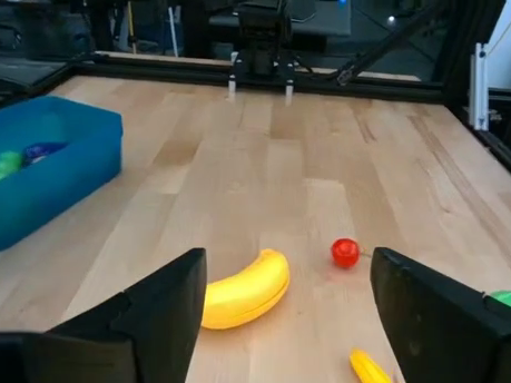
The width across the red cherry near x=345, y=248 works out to 24 millimetres.
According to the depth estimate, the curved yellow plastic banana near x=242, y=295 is 253 millimetres from the camera.
